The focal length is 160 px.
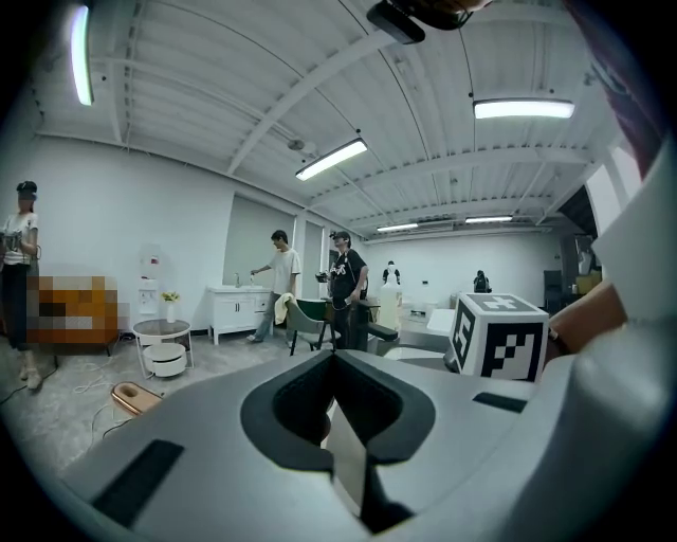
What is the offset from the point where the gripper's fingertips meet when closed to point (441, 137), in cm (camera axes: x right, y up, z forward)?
(136.4, 177.7, 135.2)

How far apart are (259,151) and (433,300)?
17.636ft

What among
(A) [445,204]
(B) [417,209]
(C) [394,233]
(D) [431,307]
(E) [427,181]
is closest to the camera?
(E) [427,181]

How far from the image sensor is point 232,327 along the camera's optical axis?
2035 mm

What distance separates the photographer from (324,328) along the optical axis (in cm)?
130.1

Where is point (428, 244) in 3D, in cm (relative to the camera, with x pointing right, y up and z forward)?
(280.3, 79.2, 433.0)

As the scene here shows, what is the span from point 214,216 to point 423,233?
506.9 cm

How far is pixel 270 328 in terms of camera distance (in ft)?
8.309

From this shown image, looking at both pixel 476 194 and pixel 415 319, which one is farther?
pixel 415 319

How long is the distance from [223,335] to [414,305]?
496.4 cm

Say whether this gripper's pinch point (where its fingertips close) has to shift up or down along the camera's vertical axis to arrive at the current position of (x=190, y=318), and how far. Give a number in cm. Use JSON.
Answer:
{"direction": "down", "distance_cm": 68.2}

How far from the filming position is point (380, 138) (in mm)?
1693

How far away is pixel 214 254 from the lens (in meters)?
2.231

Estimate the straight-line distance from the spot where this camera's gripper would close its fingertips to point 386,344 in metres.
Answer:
0.527

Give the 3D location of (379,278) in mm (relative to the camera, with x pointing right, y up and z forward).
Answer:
(1493, -290, 5282)

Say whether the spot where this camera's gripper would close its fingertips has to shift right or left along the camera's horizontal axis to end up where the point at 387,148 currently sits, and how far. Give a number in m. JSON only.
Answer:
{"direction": "right", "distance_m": 0.735}

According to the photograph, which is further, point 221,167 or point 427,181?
point 427,181

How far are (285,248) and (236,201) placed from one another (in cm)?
150.4

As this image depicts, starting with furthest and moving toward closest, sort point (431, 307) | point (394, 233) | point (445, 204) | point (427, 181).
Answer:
point (394, 233) → point (431, 307) → point (445, 204) → point (427, 181)

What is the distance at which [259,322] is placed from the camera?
2392 millimetres

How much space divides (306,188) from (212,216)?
74.18 inches

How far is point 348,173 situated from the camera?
2.533 m

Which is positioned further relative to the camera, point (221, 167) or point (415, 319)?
point (415, 319)

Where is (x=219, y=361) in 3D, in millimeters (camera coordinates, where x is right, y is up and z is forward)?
(-1344, -1061, 1461)

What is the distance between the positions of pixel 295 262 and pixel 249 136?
1.873 metres

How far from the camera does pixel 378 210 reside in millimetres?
3938

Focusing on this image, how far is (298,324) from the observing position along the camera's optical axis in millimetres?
1337
